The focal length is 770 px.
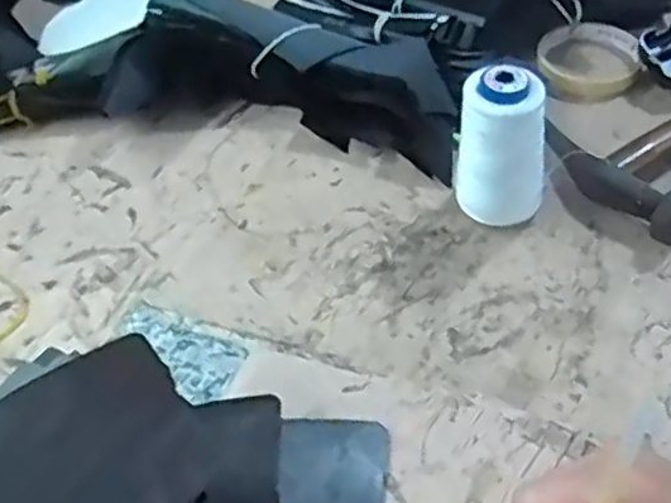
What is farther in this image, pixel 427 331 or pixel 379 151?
pixel 379 151

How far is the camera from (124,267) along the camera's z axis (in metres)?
0.520

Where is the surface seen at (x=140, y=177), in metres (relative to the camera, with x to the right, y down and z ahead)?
(-0.135, -0.054, 0.572)

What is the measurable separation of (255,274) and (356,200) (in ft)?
0.283

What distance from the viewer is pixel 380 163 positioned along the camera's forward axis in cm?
54.6

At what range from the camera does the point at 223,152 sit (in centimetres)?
58.1

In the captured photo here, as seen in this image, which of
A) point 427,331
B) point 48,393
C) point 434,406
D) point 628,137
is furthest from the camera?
point 628,137

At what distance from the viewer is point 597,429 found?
0.394 meters

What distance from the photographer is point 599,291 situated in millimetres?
450

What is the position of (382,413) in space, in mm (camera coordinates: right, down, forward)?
(25, 81, 397)

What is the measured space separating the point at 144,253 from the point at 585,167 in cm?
29.4

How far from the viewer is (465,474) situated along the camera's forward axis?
0.371m

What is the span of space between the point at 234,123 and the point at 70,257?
153 millimetres

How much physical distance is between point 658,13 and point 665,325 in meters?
0.312

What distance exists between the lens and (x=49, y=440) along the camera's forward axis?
13.44 inches

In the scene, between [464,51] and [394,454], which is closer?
[394,454]

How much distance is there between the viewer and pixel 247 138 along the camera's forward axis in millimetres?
589

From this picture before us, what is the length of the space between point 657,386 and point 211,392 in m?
0.238

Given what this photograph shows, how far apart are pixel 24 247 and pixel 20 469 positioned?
0.785ft

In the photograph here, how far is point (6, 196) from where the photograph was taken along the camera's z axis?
57.3 centimetres

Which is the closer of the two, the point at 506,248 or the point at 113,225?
the point at 506,248

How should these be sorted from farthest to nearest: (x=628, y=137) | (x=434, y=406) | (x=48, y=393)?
(x=628, y=137) → (x=434, y=406) → (x=48, y=393)

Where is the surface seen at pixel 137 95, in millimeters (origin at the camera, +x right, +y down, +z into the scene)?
(-144, -117, 590)
